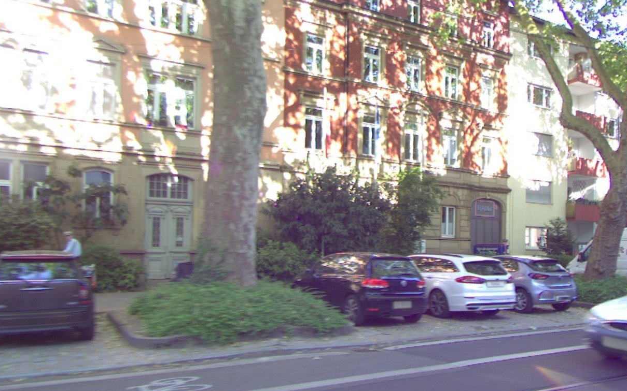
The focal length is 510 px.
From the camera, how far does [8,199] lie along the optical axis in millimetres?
17306

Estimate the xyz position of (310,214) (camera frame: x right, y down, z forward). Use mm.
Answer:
(-118, 718, 19985)

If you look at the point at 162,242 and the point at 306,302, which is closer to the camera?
the point at 306,302

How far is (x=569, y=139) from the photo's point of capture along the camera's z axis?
3380 centimetres

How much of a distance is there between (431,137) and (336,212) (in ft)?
30.3

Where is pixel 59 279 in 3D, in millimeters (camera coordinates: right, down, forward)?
(-3926, 1260, 8054)

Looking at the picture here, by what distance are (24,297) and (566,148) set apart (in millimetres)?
33877

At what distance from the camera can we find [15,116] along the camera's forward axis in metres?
17.6

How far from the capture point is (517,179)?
1158 inches

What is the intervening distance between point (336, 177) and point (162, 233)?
696 centimetres

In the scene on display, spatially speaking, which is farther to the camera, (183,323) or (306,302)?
(306,302)

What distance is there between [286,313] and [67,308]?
3468 mm

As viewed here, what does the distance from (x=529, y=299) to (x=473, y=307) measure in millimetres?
1406

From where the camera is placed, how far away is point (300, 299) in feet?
30.8

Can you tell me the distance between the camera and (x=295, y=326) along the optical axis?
8.74 m

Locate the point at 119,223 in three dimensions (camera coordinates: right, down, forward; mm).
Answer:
(-6986, 993, 18820)

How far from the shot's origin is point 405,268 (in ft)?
34.6

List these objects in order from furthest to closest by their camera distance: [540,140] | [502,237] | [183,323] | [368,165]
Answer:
1. [540,140]
2. [502,237]
3. [368,165]
4. [183,323]

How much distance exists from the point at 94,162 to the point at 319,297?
12.3 metres

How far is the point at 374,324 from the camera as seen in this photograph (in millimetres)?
10067

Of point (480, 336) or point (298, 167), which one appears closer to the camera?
point (480, 336)

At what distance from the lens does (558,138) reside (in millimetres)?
31405

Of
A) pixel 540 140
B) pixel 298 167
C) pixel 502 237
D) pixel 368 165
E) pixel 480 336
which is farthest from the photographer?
pixel 540 140
